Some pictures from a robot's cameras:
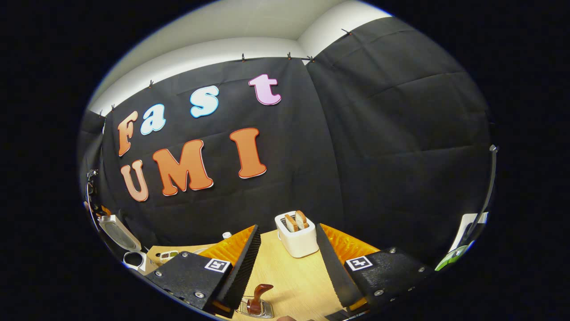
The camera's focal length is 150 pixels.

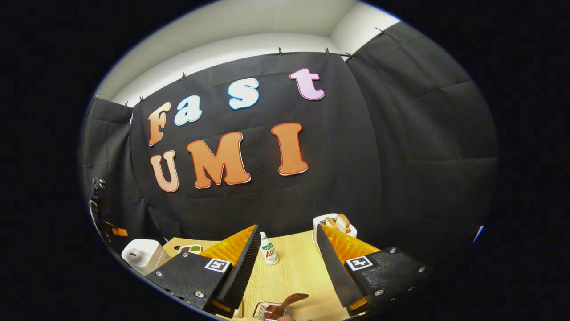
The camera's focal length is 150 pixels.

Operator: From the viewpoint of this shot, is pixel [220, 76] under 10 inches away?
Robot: no
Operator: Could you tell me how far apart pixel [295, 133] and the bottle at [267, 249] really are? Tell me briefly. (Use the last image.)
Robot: Just about 26.3 inches.
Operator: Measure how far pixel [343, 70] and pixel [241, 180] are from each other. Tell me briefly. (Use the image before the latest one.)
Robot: The distance is about 40.0 inches.
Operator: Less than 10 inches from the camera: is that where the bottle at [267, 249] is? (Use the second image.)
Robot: no
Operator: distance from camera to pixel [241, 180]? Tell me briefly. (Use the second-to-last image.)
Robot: It's roughly 31.2 inches from the lens.
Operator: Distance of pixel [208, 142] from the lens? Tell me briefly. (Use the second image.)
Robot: The camera is 29.6 inches from pixel [208, 142].
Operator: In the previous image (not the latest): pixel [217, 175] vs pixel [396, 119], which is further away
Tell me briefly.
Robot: The farther one is pixel [217, 175].
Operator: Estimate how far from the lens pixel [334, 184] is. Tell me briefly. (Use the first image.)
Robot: That's 38.0 inches.
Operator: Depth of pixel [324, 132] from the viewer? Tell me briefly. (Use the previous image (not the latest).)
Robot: 37.5 inches.
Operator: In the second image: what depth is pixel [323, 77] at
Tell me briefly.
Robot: 31.2 inches.
